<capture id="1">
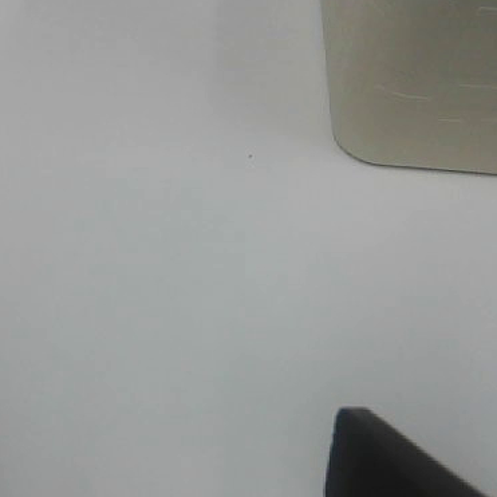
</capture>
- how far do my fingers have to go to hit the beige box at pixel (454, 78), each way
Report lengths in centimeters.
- right: 17.9 centimetres, up: 4.3 centimetres, forward: 30.7 centimetres
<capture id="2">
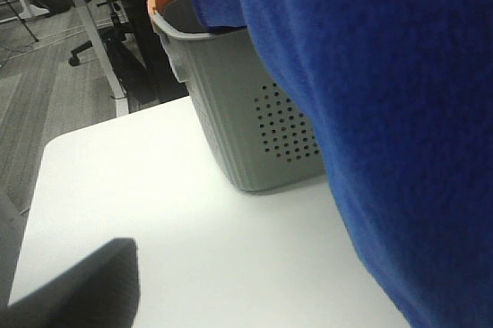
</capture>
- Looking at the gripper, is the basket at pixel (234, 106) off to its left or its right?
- left
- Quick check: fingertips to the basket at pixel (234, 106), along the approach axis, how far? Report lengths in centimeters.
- approximately 25.9 centimetres
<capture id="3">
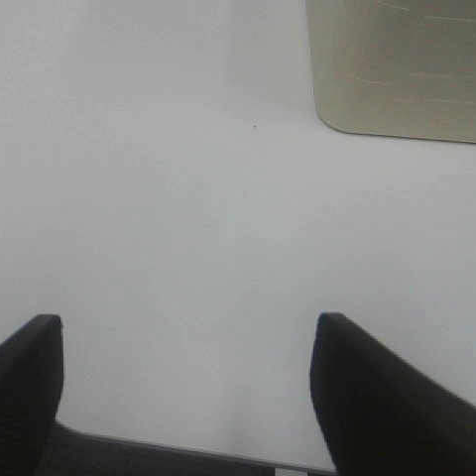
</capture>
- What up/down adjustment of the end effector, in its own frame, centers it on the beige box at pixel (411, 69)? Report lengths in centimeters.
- up: 4.3 centimetres
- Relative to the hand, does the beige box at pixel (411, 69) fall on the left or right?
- right
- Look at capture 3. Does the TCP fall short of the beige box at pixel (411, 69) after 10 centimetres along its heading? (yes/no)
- yes
